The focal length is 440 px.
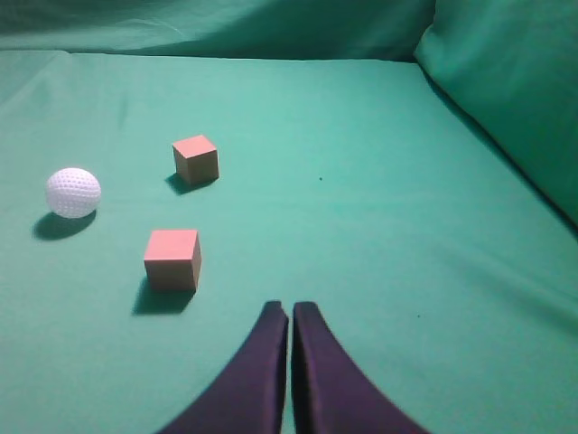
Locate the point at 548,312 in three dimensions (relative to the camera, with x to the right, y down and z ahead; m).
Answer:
(0.166, 0.072, 0.288)

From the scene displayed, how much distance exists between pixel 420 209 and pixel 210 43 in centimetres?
45.5

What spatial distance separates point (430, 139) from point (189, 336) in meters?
0.329

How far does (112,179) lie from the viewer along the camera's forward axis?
1.323 ft

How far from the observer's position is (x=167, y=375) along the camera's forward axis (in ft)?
0.815

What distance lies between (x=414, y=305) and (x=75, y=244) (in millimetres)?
248

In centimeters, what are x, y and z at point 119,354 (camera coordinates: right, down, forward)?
(-9.9, 8.9, 25.8)

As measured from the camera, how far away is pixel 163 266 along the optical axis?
28.3 cm

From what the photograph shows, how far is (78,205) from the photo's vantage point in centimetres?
33.9

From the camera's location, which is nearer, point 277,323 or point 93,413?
point 277,323

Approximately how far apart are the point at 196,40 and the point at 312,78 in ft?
0.654

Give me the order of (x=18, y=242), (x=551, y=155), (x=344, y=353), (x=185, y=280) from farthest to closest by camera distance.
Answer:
(x=551, y=155) → (x=18, y=242) → (x=185, y=280) → (x=344, y=353)

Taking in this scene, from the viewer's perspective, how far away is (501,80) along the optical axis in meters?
0.441

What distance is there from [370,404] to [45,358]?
247 mm

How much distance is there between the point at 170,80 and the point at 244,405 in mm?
578

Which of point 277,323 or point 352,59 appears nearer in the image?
point 277,323

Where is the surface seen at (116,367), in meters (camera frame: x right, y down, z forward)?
(-0.098, 0.094, 0.252)

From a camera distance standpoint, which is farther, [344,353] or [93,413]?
[93,413]

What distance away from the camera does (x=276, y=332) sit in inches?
3.77

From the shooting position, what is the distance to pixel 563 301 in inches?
11.61

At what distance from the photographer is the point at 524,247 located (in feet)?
1.110

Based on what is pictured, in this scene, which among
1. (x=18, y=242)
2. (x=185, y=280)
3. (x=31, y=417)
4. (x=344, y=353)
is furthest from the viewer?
(x=18, y=242)

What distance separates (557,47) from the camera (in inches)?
14.41
